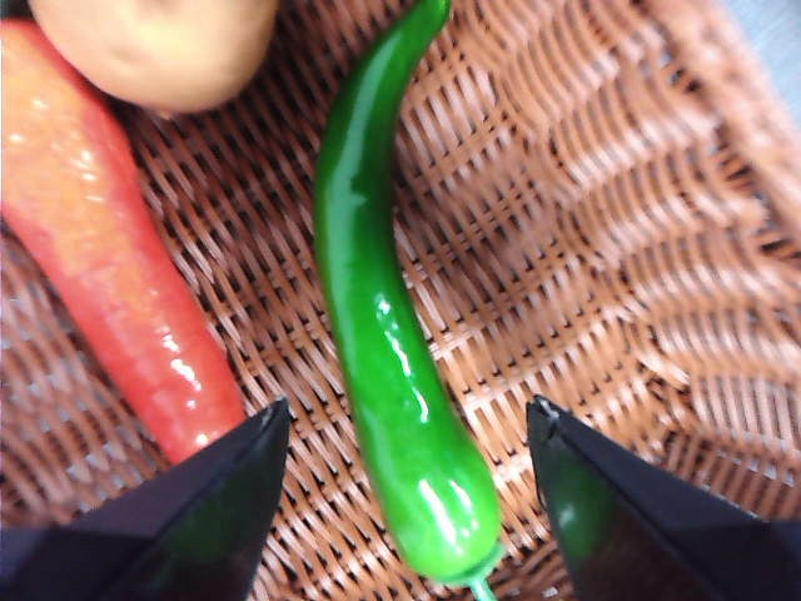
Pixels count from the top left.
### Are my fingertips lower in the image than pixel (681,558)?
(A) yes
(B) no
B

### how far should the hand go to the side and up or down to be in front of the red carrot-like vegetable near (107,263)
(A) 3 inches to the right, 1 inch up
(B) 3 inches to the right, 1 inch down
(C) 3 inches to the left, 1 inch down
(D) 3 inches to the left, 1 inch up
D

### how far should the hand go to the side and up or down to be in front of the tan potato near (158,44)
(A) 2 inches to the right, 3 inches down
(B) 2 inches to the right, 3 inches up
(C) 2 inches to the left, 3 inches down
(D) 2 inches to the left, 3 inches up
D

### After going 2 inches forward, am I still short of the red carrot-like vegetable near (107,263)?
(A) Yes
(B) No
B

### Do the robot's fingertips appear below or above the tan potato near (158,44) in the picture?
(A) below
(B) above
A

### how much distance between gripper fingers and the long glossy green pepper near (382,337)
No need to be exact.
1 inch

